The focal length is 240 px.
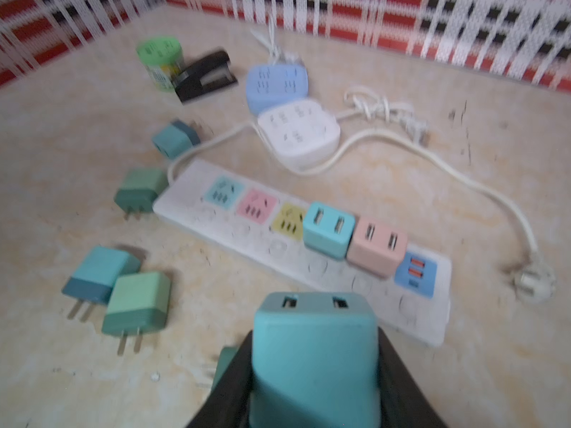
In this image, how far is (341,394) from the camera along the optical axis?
72 mm

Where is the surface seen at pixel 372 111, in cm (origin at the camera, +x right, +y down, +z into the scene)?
(13.1, -14.3, 34.1)

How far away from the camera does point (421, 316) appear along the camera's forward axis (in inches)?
7.47

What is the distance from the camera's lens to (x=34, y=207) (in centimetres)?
32.2

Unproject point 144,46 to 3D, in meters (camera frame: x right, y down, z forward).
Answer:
(-0.232, -0.262, 0.418)

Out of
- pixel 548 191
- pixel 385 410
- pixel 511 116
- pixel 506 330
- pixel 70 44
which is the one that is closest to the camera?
pixel 385 410

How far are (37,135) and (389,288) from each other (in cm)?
52.4

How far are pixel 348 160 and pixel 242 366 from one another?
29.0 cm

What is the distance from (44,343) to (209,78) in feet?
1.23

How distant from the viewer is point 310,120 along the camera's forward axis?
0.33 meters

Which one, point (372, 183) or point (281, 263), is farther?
point (372, 183)

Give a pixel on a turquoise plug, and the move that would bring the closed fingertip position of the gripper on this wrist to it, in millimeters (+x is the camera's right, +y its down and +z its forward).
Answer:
(328,229), offset (27, -37, 94)

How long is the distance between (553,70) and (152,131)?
2.376ft

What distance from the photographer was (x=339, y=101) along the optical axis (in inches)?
15.52

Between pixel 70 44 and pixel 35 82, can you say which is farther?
pixel 70 44

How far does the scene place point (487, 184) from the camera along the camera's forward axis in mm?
287

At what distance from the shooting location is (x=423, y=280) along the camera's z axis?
20.4 cm

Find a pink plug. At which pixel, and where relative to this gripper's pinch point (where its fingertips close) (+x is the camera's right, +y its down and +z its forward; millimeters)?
(377, 248), offset (62, -24, 81)

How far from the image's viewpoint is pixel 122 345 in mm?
220
